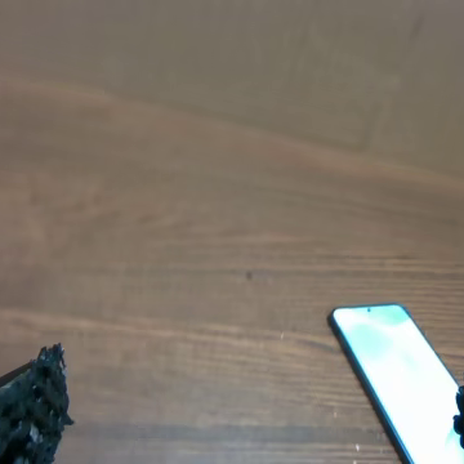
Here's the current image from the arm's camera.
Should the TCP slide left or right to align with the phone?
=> Right
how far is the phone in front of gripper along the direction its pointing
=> 5.7 inches
